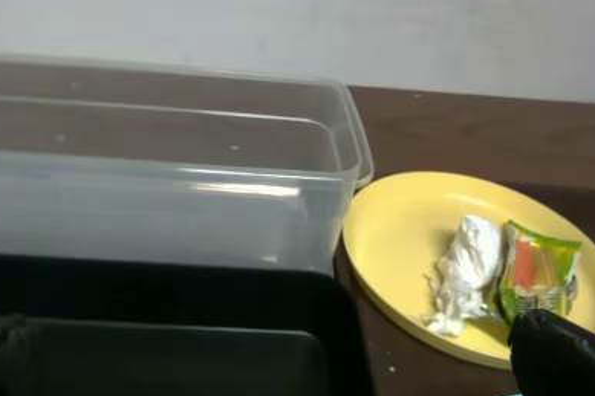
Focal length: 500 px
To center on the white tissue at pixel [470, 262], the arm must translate right.
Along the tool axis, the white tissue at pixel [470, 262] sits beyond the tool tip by 19.0 cm.
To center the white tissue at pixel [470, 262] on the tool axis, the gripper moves 12.7 cm right and 12.7 cm down.
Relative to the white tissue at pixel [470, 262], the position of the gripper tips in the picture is lower.
